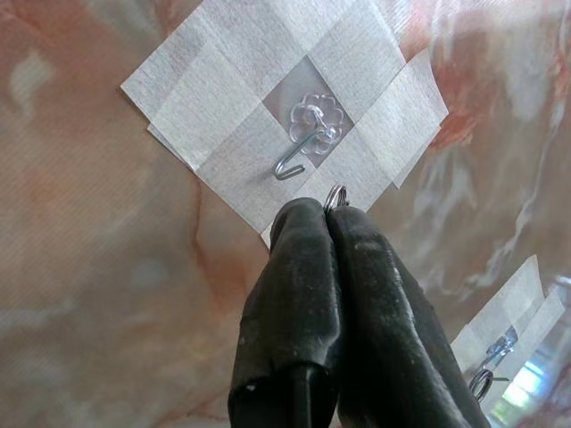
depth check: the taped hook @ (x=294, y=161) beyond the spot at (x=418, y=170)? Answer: no
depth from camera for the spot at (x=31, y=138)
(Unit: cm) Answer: 10.3 centimetres
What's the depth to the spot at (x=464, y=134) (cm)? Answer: 17.8 centimetres
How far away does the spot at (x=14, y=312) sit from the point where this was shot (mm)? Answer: 113 millimetres
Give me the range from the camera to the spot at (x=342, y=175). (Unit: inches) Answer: 6.0 inches
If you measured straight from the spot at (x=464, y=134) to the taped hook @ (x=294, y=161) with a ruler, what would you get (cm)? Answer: 9.5 centimetres
